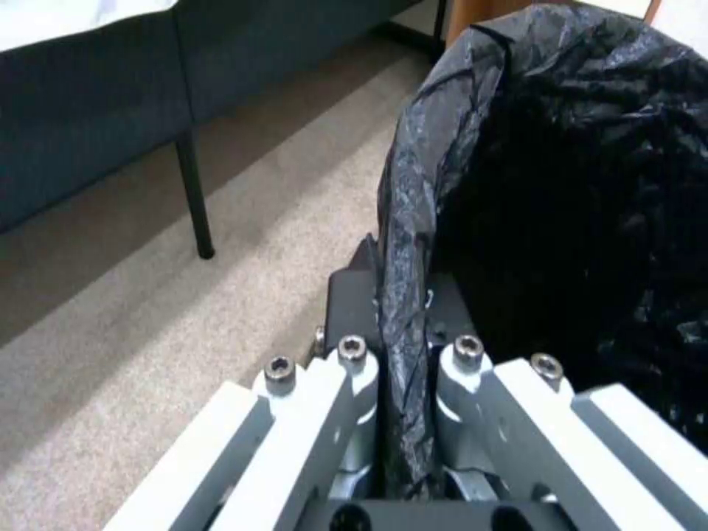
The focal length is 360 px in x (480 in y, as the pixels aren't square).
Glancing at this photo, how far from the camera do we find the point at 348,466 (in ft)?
0.309

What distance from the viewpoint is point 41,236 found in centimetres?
63.5

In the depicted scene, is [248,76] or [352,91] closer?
[248,76]

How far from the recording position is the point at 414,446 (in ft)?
0.291

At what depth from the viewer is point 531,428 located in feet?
0.229

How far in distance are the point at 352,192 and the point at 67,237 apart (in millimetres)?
534

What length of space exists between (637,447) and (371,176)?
0.768m

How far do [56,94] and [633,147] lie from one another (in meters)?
0.465

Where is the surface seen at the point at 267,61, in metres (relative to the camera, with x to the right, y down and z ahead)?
(-0.137, -0.245, 0.576)

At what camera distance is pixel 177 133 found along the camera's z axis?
486mm

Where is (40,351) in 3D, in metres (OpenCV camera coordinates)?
(-0.442, 0.092, 0.505)

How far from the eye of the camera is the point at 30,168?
354mm

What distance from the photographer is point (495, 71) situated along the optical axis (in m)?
0.133

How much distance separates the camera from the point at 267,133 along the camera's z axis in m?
0.891

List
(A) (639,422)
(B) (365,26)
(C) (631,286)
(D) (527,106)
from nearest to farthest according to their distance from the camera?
(A) (639,422) → (D) (527,106) → (C) (631,286) → (B) (365,26)

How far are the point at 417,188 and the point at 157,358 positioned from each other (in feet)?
1.693

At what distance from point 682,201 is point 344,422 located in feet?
0.543

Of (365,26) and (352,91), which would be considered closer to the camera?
(365,26)

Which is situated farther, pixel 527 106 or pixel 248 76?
pixel 248 76

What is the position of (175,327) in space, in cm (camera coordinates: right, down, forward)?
(-27.1, 7.1, 54.7)

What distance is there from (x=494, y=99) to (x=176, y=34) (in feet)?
1.424

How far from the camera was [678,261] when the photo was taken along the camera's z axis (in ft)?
0.527

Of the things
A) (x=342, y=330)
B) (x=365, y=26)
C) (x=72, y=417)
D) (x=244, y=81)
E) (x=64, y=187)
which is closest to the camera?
(x=342, y=330)
